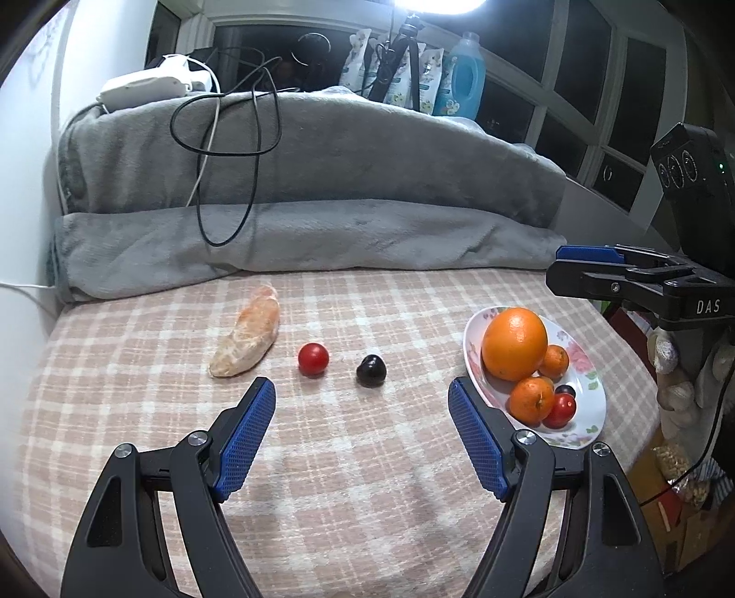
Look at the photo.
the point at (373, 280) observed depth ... 337mm
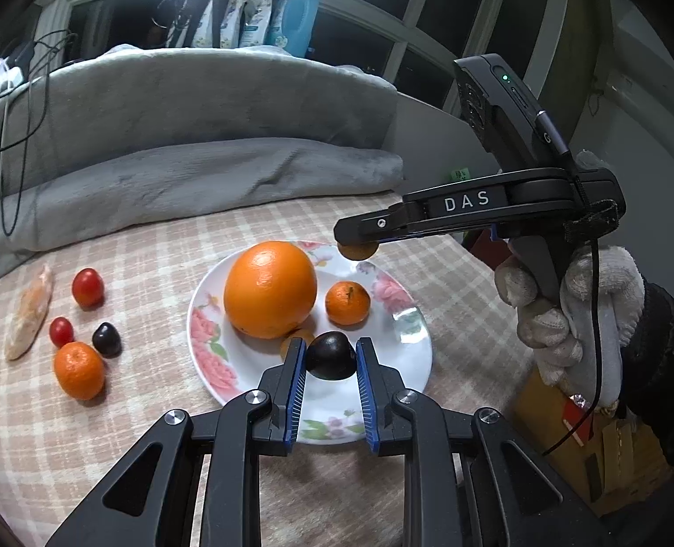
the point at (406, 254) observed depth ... 346mm
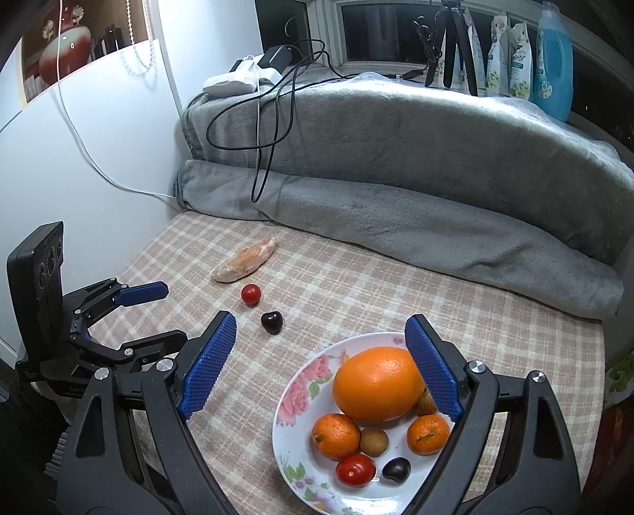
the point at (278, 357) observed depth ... 239mm
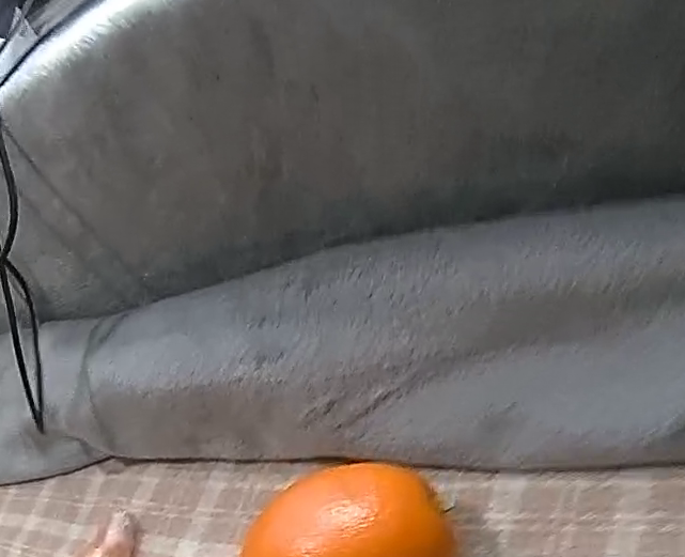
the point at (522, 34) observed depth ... 183mm
